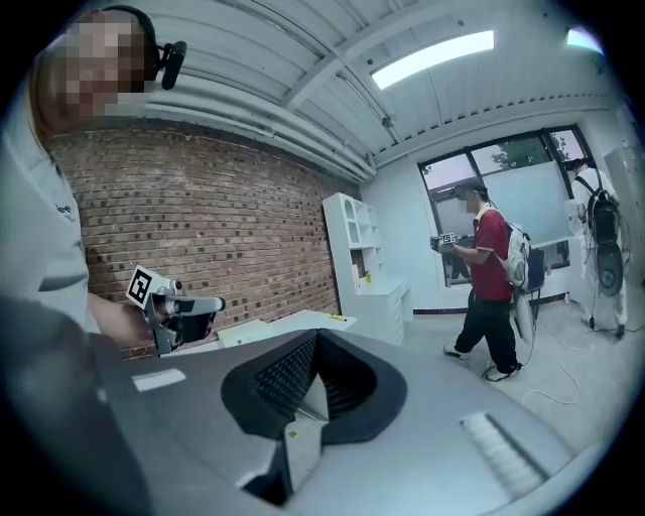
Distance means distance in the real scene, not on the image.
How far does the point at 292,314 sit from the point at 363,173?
2365 mm

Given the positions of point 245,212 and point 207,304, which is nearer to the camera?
point 207,304

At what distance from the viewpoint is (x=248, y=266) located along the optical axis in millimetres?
1140

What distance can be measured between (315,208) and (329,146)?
33.25 inches

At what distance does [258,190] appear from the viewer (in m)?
1.287

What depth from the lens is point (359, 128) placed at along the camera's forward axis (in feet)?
5.780

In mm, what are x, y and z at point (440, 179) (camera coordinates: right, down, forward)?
(2037, -1284, 2045)

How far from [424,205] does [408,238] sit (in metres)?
0.593

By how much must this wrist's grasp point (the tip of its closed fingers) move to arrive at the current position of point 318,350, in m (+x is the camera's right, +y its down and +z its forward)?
(0.005, 0.017, -0.006)

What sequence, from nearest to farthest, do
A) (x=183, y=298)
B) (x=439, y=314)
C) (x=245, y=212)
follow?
(x=183, y=298), (x=245, y=212), (x=439, y=314)

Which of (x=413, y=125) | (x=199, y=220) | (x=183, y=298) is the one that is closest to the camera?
(x=183, y=298)

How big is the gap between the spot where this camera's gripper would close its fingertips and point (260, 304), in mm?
1213

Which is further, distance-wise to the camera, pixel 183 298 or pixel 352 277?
pixel 352 277

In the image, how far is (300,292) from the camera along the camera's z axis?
1.468 metres

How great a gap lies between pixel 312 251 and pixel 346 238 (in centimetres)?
39.1

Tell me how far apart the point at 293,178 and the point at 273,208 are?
1.650ft

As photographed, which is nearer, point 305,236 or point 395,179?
point 305,236

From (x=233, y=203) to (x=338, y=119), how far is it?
66.52 inches

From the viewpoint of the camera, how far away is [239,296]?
105.2cm

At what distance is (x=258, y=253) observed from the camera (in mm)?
1217

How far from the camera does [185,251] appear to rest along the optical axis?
827 mm

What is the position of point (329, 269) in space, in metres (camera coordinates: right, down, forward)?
(0.092, 0.173, 1.805)

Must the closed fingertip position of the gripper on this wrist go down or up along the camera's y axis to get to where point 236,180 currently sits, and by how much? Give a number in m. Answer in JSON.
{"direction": "up", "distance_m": 0.694}

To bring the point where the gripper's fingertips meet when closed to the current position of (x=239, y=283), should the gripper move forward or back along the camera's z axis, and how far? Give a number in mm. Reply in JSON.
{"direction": "forward", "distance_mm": 962}

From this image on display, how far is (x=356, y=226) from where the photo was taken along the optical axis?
1.776 meters

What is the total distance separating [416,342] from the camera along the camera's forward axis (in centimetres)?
154.2

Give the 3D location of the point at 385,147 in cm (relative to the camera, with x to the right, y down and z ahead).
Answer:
(112.0, -188.0, 222.2)
